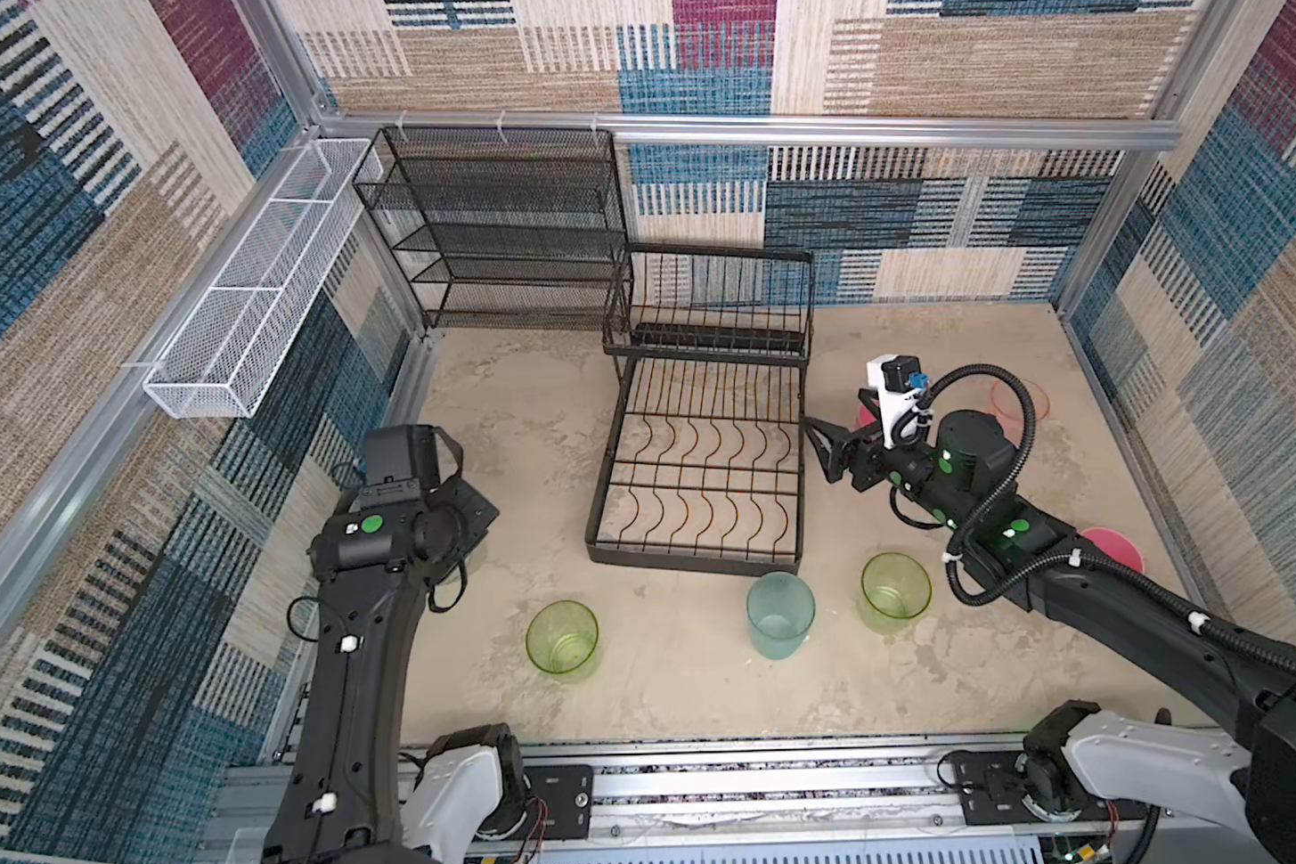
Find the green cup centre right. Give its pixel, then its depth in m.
(896, 587), 0.897 m
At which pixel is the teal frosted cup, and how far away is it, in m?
(782, 611), 0.862 m
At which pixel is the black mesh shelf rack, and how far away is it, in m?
(495, 226), 1.128 m
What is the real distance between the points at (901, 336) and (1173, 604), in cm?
74.7
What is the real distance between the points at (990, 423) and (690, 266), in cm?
67.5
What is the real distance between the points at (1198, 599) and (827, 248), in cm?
75.9
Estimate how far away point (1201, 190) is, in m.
0.922
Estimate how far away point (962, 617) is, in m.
0.882
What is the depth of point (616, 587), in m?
0.907
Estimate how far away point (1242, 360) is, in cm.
86.2
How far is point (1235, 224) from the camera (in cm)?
85.8
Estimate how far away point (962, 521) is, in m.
0.648
